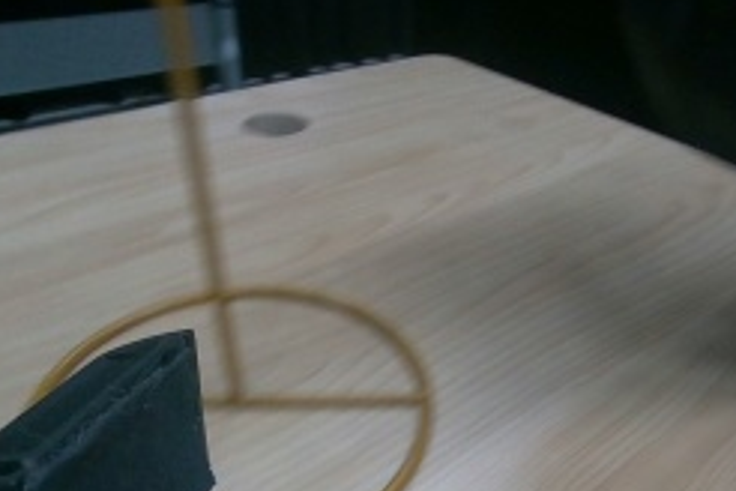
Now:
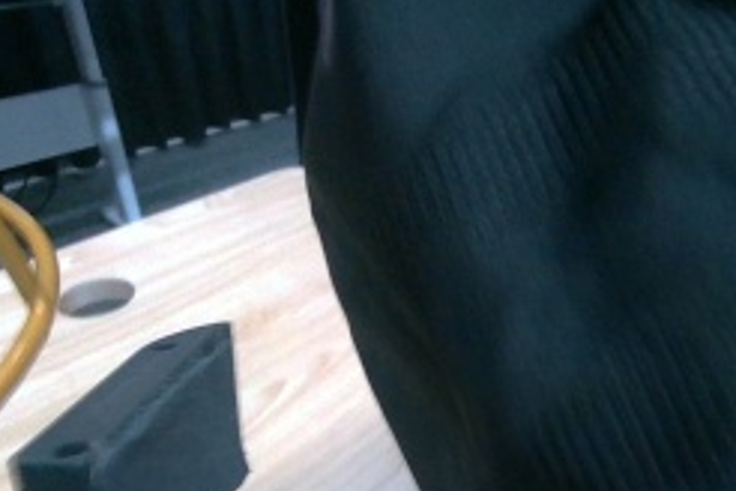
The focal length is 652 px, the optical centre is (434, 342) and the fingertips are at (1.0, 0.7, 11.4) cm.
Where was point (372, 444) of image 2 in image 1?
[528, 241]
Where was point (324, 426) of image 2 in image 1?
[483, 226]
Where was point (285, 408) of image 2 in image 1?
[448, 211]
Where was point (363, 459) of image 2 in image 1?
[519, 250]
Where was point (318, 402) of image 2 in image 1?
[476, 211]
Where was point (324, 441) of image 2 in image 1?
[483, 235]
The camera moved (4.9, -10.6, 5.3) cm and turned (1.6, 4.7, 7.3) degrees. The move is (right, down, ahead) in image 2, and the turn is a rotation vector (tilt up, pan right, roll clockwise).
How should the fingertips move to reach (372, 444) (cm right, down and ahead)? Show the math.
Match in image 1: (528, 241)
Lens distortion: small
Corrected for the turn = (528, 241) rotated by (-1.6, -4.7, -7.3) degrees = (462, 253)
Shift in y = 253 − 444 = -191 px
Pixels from centre = 253 − 342 = -89 px
Depth = (focal length × move down − pixels from centre × move ahead) / shift = (652 × (-10.6) − (-89) × 5.3) / (-191) = (-6911.2 − (-471.7)) / (-191) = -6439.5 / (-191) = 33.7 cm
Right of the camera = (x − centre x) × depth / focal length = (372 − 434) × 33.7 / 652 = -3.2 cm
Down from the camera = (y − centre y) × depth / focal length = (444 − 342) × 33.7 / 652 = 5.3 cm
From the fingertips = (right, down, depth) − fingertips = (-3.2, 5.3, 33.7) − (1.0, 0.7, 11.4) = (-4.2, 4.6, 22.3) cm
Is that point where the fingertips would close? no
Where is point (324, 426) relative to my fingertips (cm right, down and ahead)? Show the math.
Match in image 1: (483, 226)
Lens distortion: small
Corrected for the turn = (483, 226) rotated by (-1.6, -4.7, -7.3) degrees = (416, 243)
Shift in y = 243 − 426 = -183 px
Pixels from centre = 243 − 342 = -99 px
Depth = (focal length × move down − pixels from centre × move ahead) / shift = (652 × (-10.6) − (-99) × 5.3) / (-183) = (-6911.2 − (-524.7)) / (-183) = -6386.5 / (-183) = 34.9 cm
Right of the camera = (x − centre x) × depth / focal length = (324 − 434) × 34.9 / 652 = -5.9 cm
Down from the camera = (y − centre y) × depth / focal length = (426 − 342) × 34.9 / 652 = 4.5 cm
From the fingertips = (right, down, depth) − fingertips = (-5.9, 4.5, 34.9) − (1.0, 0.7, 11.4) = (-6.9, 3.8, 23.5) cm
Is that point where the fingertips would close? no
